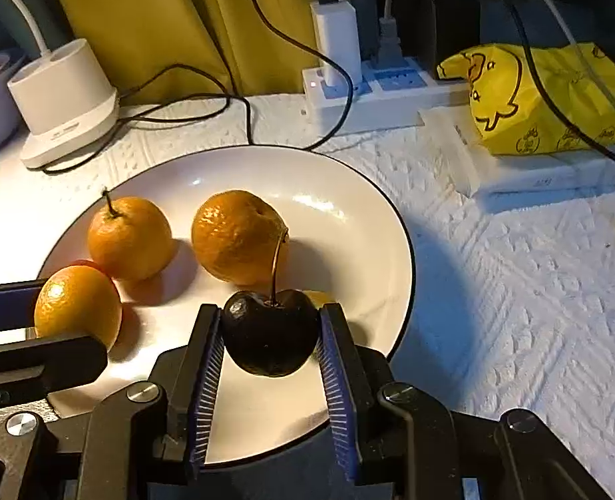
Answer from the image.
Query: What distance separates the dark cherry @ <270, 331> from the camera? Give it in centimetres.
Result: 11.1
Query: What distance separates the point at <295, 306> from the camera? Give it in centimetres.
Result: 11.6
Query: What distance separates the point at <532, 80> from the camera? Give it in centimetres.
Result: 18.6
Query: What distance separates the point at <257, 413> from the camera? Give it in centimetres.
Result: 14.7
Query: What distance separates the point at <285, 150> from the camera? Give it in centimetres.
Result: 22.3
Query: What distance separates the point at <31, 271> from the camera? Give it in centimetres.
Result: 21.7
